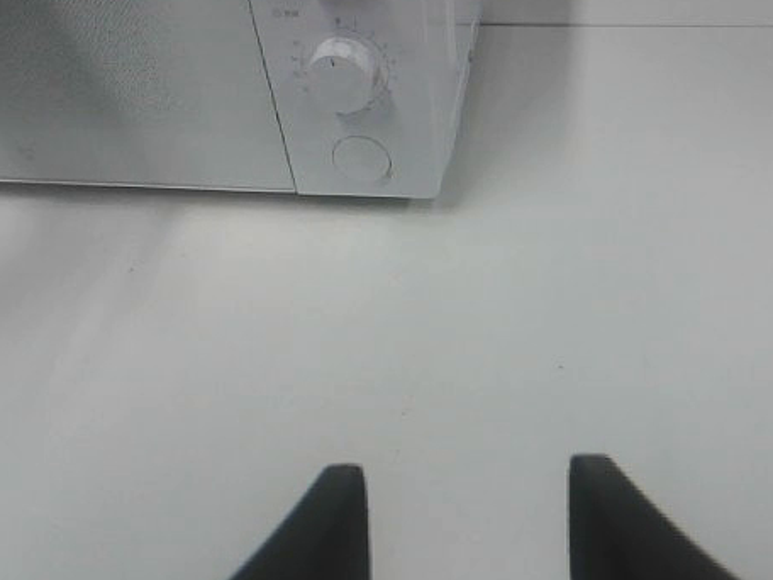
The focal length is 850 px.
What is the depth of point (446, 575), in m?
0.373
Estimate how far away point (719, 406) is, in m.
0.427
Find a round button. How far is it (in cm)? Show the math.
Location: (363, 161)
Endpoints: (334, 160), (390, 160)
Size in pixels = 390 - 334 = 56 px
True size ≈ 3.4 cm
Distance = focal length * true size / size in pixels = 850 * 3.4 / 56 = 51.6 cm
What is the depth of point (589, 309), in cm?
47.6
